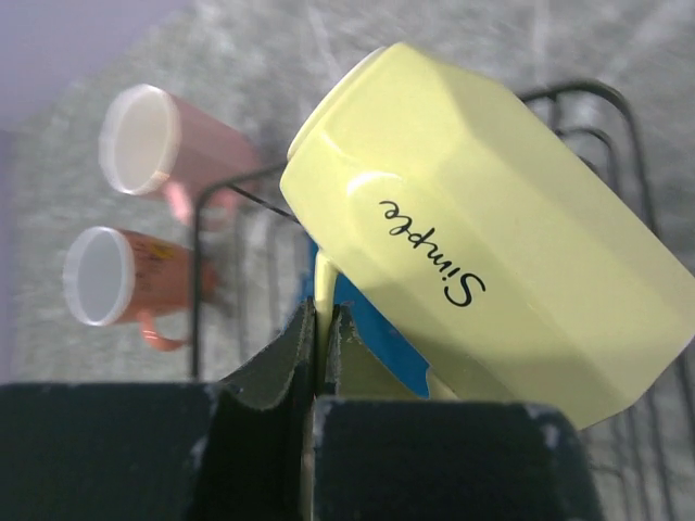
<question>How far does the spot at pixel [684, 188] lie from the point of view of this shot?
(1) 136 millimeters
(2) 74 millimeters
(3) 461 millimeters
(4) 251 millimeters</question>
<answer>4</answer>
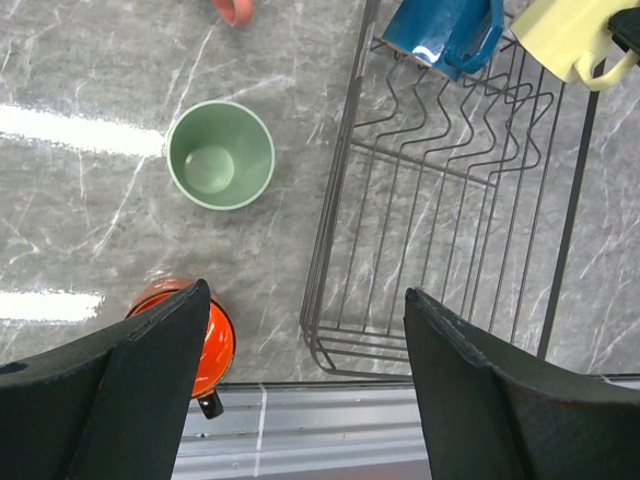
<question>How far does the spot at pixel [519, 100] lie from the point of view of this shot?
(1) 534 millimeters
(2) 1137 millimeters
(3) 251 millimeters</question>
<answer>1</answer>
